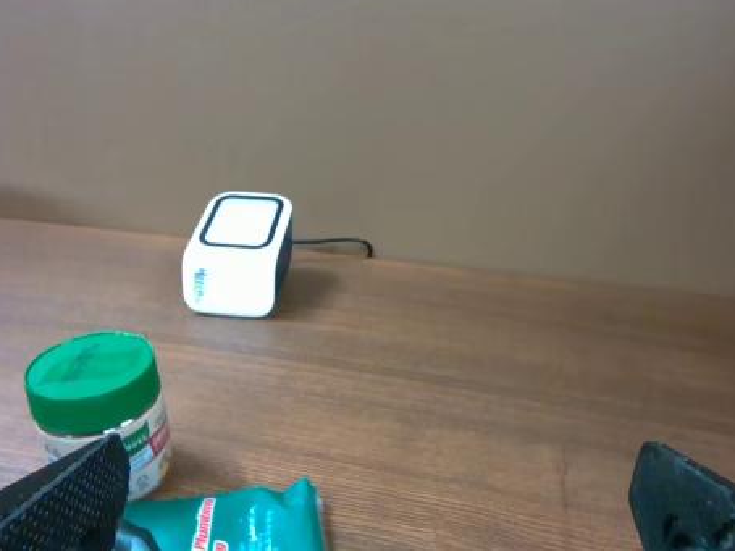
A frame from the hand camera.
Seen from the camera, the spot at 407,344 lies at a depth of 47.3 cm.
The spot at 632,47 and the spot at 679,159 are 12.5 cm apart.
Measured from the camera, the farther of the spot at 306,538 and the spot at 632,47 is the spot at 632,47.
